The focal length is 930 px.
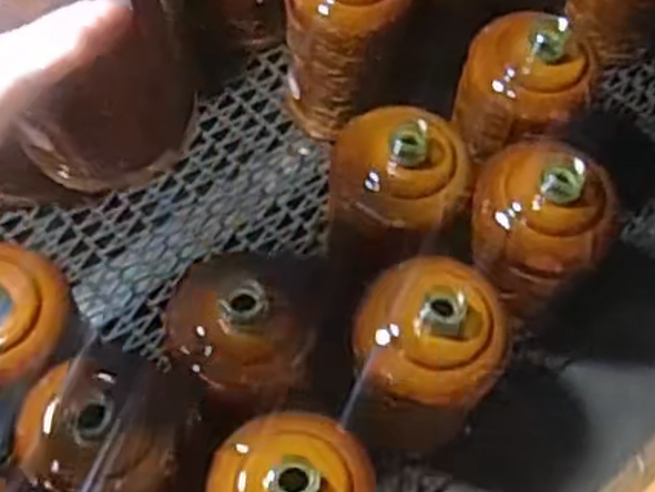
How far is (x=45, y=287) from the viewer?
537 mm

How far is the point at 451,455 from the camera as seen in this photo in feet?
2.191

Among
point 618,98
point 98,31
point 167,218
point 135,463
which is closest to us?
point 98,31

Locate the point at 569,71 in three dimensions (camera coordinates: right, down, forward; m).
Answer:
(0.164, -0.118, 0.630)

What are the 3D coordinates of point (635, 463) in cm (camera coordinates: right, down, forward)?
(22.5, 15.9, 68.3)

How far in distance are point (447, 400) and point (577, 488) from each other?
19.9 cm

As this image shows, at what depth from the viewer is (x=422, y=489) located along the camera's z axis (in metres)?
0.660

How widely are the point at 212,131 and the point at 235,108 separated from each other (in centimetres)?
3.0

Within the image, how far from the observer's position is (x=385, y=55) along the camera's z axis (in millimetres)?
759

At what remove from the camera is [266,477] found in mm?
480

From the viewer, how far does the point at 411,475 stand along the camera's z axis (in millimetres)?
662

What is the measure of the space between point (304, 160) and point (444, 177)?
216mm

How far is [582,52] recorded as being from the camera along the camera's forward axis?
63.4 centimetres

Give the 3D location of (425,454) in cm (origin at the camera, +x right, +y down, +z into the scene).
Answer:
(7.0, 15.0, 66.7)

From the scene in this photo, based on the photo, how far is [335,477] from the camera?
0.494 m

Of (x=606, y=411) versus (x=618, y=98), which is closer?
(x=606, y=411)

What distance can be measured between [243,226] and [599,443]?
318mm

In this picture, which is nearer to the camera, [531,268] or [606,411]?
[531,268]

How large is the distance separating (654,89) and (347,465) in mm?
506

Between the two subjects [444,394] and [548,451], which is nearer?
[444,394]

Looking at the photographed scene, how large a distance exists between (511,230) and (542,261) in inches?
1.06

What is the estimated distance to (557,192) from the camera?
57.5 centimetres

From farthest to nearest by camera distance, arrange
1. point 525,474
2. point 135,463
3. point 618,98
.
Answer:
point 618,98 > point 525,474 > point 135,463
